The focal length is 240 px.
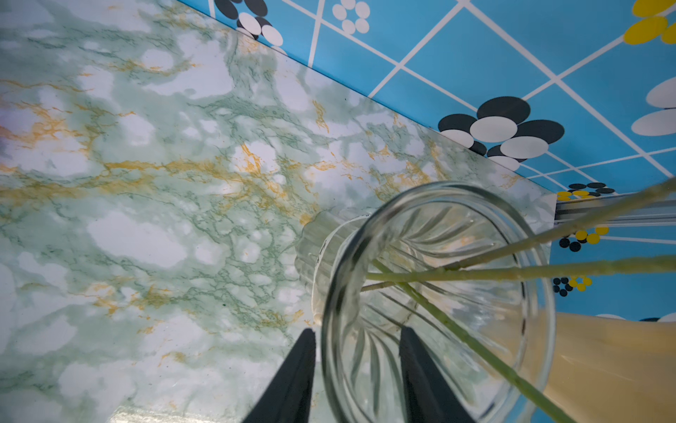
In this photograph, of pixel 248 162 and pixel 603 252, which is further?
pixel 603 252

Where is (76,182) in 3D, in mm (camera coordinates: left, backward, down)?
(261, -224, -22)

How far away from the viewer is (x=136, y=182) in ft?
0.781

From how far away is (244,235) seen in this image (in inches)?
10.40

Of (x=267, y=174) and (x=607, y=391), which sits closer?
(x=607, y=391)

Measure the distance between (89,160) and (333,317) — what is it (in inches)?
11.68

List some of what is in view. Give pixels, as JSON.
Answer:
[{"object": "clear glass vase", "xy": [438, 204]}]

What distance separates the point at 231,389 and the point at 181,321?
0.084 meters

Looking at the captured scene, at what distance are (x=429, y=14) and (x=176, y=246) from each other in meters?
0.323

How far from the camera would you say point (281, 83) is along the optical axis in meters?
0.294

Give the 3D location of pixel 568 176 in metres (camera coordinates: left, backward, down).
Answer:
(-0.335, -0.364, -0.044)

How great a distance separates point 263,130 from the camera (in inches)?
11.10

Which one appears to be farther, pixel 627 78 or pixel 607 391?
pixel 627 78

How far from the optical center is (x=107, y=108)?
237 mm

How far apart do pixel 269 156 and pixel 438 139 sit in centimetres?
24.6

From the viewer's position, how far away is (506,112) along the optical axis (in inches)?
11.33

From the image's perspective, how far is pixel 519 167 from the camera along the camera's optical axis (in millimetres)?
383

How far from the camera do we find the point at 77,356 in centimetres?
21.2
